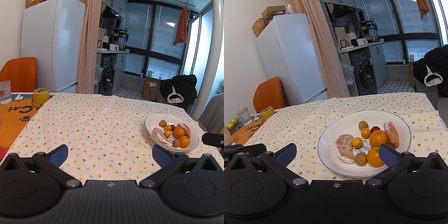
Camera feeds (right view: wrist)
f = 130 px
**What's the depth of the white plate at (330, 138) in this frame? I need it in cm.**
31.9

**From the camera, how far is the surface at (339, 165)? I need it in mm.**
247

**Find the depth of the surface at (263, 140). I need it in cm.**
44.3

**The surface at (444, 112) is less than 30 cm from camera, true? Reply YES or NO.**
NO

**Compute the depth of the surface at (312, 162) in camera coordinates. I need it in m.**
0.284

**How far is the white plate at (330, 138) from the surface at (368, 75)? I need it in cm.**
181.7

